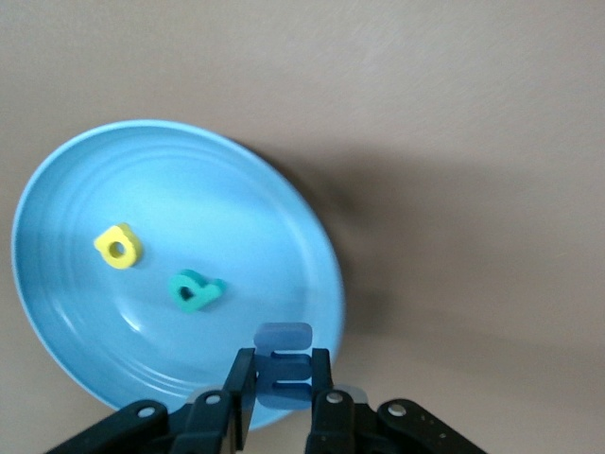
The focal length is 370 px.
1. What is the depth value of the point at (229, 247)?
21.8 cm
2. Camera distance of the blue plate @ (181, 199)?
21.3 cm
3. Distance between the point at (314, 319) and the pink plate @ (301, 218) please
can't see any pink plate
